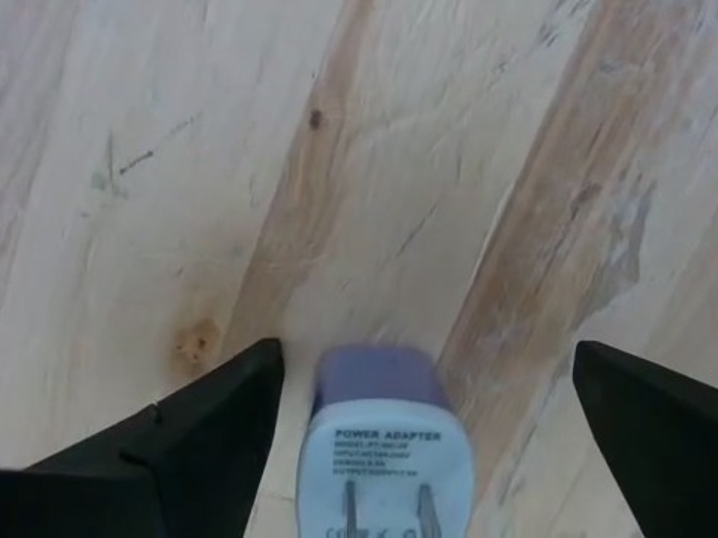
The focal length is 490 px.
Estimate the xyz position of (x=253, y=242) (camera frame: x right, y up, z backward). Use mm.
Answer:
(-21, 5, -96)

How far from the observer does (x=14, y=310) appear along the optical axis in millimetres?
102

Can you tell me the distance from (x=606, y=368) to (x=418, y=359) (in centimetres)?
3.7

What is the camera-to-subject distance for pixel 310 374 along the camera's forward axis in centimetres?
10.5

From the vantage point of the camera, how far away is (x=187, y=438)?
67mm

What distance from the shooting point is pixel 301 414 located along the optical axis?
0.108 m

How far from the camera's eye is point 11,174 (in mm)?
94

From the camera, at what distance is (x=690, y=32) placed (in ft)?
0.271

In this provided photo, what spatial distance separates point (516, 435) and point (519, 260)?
42 millimetres

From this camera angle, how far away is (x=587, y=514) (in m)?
0.114

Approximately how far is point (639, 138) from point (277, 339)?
0.081 meters

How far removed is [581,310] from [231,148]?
0.077m

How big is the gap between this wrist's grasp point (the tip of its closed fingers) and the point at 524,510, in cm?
4.6

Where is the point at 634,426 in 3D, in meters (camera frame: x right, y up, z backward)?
(0.048, -0.028, -0.082)

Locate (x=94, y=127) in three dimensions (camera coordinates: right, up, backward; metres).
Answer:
(-0.048, 0.026, -0.091)

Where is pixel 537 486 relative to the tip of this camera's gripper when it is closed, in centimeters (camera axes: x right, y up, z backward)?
(2.7, -3.1, -0.3)

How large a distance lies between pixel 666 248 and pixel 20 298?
13.2cm

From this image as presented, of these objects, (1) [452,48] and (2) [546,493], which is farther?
(2) [546,493]

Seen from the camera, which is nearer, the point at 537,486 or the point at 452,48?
the point at 452,48

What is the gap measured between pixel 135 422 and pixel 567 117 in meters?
0.088

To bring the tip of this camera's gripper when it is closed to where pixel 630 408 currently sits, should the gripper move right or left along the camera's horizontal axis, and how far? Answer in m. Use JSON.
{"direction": "right", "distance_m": 0.033}

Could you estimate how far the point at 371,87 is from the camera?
0.087 meters

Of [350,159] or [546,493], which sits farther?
[546,493]

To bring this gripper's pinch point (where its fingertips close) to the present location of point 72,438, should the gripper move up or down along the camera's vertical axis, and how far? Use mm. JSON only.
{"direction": "down", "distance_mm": 18}

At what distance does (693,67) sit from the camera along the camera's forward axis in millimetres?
84
